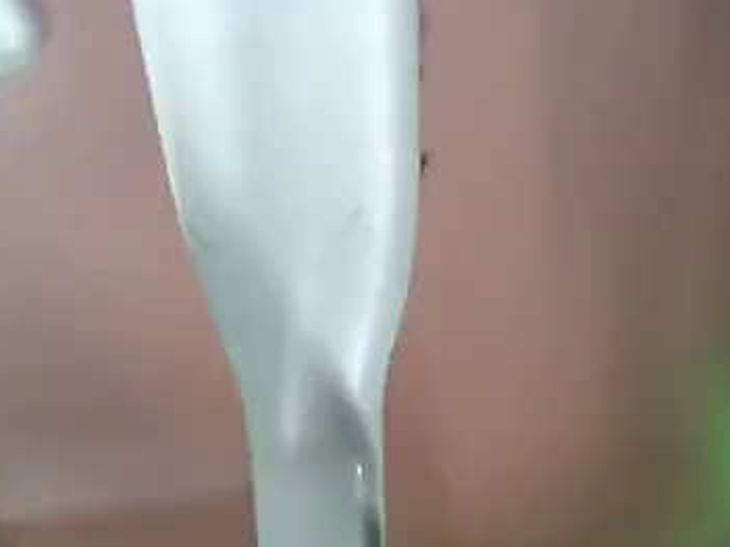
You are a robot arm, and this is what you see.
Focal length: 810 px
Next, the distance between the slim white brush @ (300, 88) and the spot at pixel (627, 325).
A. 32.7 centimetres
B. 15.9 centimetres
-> A
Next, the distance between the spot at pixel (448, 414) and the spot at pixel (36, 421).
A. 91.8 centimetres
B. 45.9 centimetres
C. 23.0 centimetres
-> C
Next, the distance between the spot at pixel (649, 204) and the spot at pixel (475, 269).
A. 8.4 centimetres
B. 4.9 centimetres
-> A
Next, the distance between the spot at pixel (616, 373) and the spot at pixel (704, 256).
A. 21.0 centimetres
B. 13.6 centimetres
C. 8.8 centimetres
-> C
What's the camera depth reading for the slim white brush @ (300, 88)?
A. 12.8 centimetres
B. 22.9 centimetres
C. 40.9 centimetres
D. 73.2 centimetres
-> A
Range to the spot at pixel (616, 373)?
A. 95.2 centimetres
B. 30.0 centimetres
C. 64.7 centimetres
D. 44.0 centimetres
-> D
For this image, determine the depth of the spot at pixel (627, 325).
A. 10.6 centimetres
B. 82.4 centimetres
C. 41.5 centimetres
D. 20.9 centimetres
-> C
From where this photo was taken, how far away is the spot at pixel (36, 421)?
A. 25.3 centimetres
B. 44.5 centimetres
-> B
